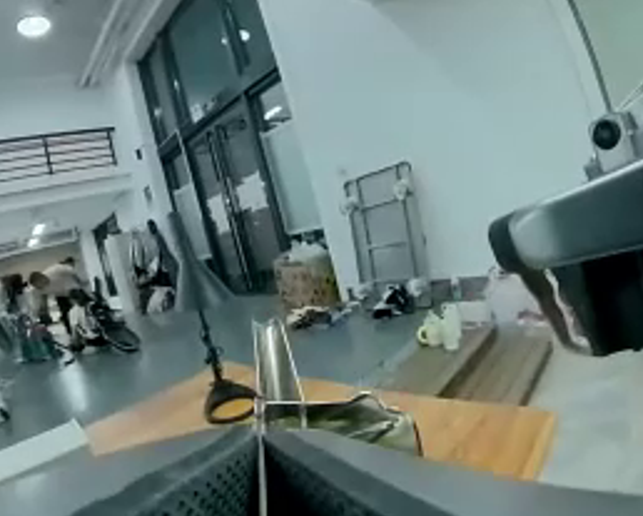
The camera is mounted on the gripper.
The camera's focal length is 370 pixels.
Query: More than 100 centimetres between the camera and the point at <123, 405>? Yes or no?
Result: yes
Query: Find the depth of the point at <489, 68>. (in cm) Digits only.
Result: 220.8
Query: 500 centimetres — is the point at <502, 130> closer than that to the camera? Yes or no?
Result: yes
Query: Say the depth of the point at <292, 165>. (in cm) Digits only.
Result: 372.2
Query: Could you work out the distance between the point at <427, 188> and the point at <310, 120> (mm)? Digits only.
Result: 1169
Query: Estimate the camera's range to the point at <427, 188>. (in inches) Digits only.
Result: 105.1
